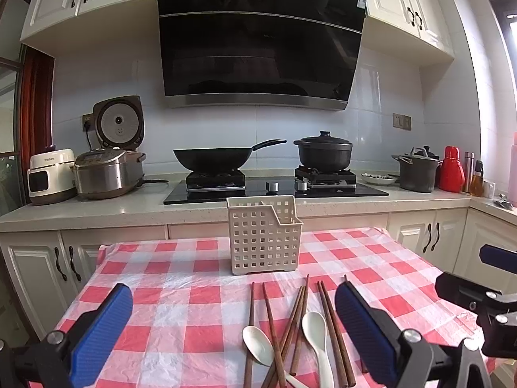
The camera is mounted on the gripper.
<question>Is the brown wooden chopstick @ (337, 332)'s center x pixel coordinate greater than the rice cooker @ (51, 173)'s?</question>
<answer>Yes</answer>
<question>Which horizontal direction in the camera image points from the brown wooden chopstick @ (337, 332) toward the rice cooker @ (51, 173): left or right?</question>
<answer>Left</answer>
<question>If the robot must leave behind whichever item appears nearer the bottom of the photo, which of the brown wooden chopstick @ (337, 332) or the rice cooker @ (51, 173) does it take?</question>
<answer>The rice cooker</answer>
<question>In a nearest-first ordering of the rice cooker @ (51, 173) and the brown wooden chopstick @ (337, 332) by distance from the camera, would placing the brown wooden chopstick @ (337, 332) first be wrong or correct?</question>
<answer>Correct</answer>
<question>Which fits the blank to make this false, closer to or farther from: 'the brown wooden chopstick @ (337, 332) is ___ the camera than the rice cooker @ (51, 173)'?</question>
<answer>Farther from</answer>
